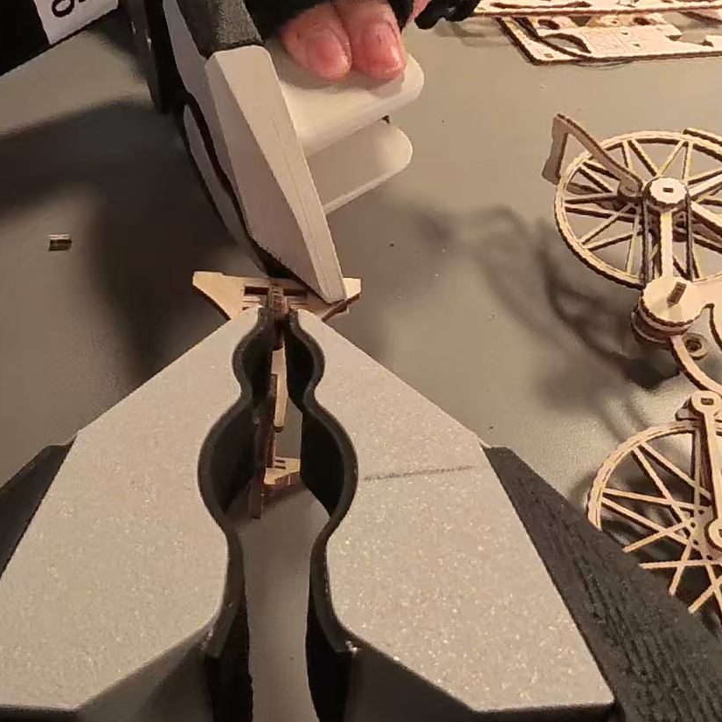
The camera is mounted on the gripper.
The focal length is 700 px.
Prompt: How much farther than point (348, 411) is point (366, 267) from the camera? Reply in plain English.
Response: Estimated 14.3cm.

Prompt: How much farther than point (346, 329) is point (529, 112) from the camera? Reply in plain English.
Response: Estimated 9.9cm.

Prompt: How much farther than point (697, 353) is point (438, 201) from the camera? Reply in plain English.
Response: Estimated 4.6cm.

Prompt: I'm wondering how far point (348, 411) is from point (697, 353). Reply in plain English.
Response: The distance is about 16.5cm.

Prompt: Judging from the image, how far is point (529, 112) from point (366, 267)? Reply in plain English.
Response: The distance is about 13.2cm.

Prompt: I'd like to know the distance between point (346, 329) and point (438, 201). Reply in plain English.
Response: I'd say 7.9cm.

